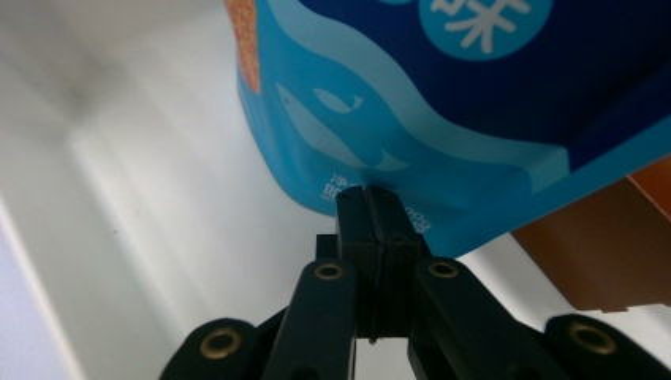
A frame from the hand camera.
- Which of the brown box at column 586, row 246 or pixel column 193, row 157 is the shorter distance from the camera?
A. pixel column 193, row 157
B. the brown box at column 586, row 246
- B
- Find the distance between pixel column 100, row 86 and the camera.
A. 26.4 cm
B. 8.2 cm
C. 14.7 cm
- C
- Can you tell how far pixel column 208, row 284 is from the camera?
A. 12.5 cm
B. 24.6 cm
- A
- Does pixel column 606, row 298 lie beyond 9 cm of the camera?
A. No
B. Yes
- B
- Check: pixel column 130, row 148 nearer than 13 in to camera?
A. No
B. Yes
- B
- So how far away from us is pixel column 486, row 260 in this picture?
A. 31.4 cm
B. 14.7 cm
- B
